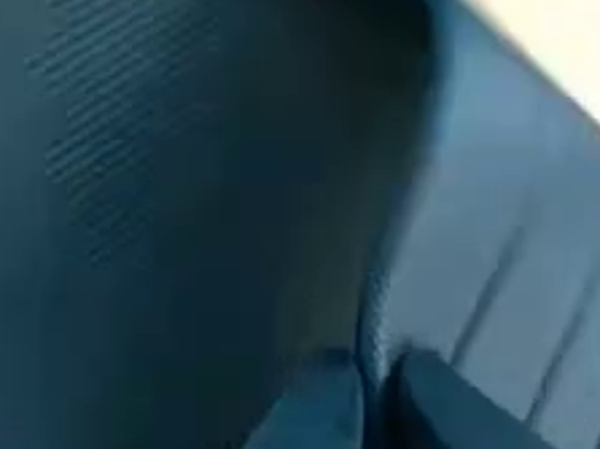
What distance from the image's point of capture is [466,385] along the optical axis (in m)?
0.094

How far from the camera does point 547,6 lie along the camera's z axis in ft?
0.595

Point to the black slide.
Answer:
(41,184)

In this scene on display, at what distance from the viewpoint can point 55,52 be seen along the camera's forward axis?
5.42 inches

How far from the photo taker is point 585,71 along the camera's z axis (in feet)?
0.623

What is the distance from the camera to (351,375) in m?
0.096

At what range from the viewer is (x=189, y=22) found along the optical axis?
143mm

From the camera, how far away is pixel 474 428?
0.081 m
